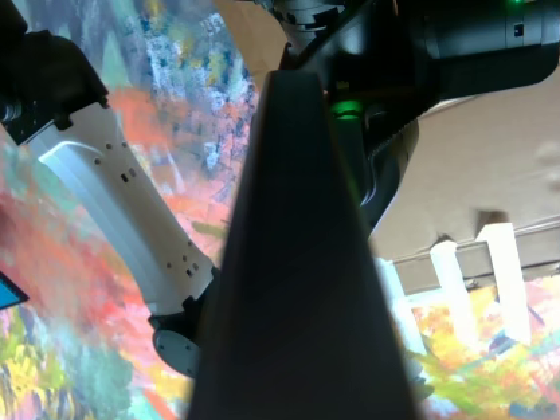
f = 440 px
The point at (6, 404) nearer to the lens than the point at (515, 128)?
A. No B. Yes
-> A
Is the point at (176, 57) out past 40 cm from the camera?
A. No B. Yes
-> B
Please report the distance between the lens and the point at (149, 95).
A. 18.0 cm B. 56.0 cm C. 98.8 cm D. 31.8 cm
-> C
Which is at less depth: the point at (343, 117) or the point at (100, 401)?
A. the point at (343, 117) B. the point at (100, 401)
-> A
